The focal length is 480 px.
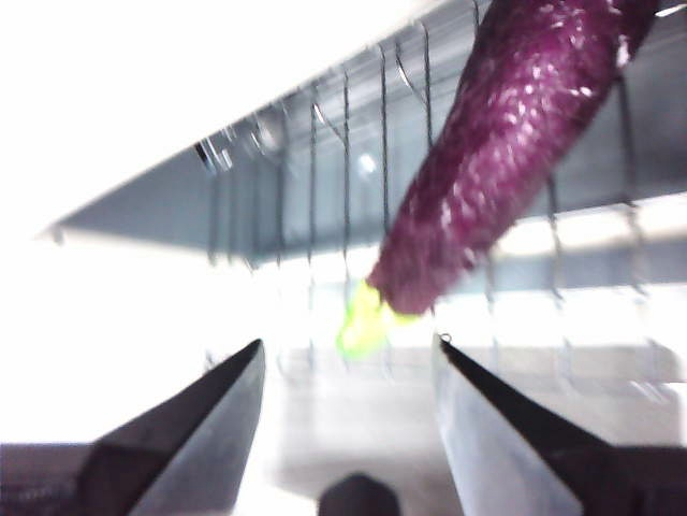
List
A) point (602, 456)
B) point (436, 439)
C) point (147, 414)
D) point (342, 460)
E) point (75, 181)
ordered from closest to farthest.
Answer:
point (602, 456) → point (147, 414) → point (75, 181) → point (436, 439) → point (342, 460)

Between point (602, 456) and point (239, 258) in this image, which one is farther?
point (239, 258)

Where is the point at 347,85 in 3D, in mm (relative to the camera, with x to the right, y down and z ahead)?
(-3, -107, 304)

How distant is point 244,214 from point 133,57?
0.243m

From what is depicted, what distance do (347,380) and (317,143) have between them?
155 millimetres

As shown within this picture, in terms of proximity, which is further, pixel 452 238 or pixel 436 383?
pixel 452 238

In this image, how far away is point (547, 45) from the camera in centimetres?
12.5

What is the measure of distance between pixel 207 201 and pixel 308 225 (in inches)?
2.56

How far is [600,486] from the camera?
6.2 centimetres

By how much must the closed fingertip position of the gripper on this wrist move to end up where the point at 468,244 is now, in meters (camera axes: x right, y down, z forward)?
(0.035, -0.029, 0.010)

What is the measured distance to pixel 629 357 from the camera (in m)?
0.202

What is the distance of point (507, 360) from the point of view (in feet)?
0.787

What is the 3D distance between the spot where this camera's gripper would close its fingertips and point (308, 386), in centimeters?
20.7

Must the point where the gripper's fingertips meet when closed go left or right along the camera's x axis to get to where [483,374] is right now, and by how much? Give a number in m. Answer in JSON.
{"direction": "right", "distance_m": 0.030}

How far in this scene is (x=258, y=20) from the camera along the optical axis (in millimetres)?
66

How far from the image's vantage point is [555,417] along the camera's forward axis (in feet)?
0.298

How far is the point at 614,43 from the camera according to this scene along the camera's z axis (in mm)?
122

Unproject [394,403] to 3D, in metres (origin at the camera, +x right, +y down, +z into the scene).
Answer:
(0.025, 0.085, 0.281)

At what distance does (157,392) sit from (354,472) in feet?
0.445

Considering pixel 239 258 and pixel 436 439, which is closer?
pixel 436 439

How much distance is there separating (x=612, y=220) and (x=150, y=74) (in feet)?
0.644

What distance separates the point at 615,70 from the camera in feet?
0.412

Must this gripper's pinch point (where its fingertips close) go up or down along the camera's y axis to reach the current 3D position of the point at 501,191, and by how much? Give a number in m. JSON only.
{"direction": "up", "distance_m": 0.044}

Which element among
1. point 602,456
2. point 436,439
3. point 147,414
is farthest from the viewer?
point 436,439

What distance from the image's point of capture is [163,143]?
0.092m

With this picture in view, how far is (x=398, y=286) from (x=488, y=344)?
98 mm

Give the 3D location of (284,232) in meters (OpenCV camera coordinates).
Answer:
(-0.046, -0.016, 0.330)
